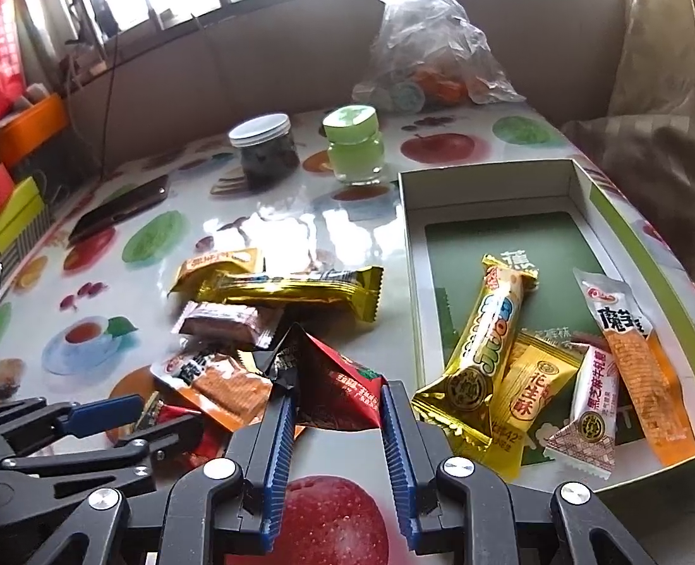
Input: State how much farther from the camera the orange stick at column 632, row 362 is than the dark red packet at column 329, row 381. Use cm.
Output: 3.6 cm
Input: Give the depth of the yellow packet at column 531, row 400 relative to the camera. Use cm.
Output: 15.1 cm
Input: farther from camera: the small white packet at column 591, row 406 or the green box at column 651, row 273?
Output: the green box
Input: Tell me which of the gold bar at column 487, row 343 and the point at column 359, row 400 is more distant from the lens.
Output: the gold bar at column 487, row 343
